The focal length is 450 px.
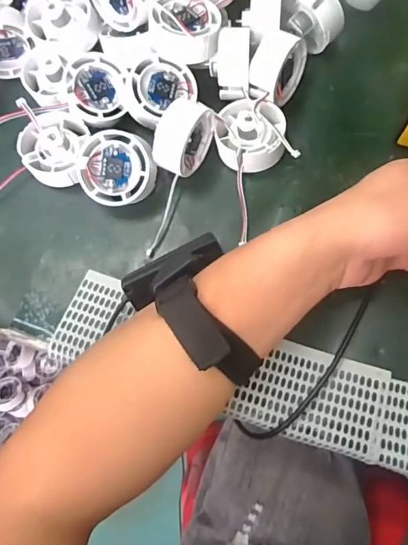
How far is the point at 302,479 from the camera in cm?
40.9

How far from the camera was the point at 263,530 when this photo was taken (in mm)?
402

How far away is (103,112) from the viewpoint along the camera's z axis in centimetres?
34.9

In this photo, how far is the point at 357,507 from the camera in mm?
437

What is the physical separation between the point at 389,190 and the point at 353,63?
193 mm

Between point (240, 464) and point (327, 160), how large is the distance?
0.283 meters

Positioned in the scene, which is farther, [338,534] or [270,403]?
[338,534]

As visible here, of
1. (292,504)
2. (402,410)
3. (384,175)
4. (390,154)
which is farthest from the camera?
(292,504)

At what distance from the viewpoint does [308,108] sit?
1.156ft

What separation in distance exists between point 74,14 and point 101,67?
52mm

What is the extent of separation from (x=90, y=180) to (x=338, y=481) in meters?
0.340

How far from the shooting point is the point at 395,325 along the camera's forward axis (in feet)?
1.001

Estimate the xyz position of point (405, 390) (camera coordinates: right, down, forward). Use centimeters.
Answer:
(13.1, 7.6, 29.3)

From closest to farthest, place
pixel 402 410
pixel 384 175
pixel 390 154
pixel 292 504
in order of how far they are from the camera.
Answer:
pixel 384 175 < pixel 402 410 < pixel 390 154 < pixel 292 504

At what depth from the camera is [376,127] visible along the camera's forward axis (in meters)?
0.344

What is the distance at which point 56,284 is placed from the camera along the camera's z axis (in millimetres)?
341

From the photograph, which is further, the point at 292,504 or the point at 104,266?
the point at 292,504

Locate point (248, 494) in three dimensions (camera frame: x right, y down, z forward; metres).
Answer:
(0.040, 0.193, 0.415)

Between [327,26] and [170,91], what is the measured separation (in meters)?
0.135

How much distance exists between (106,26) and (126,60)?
0.038m

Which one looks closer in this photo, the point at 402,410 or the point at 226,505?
the point at 402,410

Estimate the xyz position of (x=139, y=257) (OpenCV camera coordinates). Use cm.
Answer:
(-4.8, -1.2, 34.0)

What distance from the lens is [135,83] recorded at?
1.093 ft
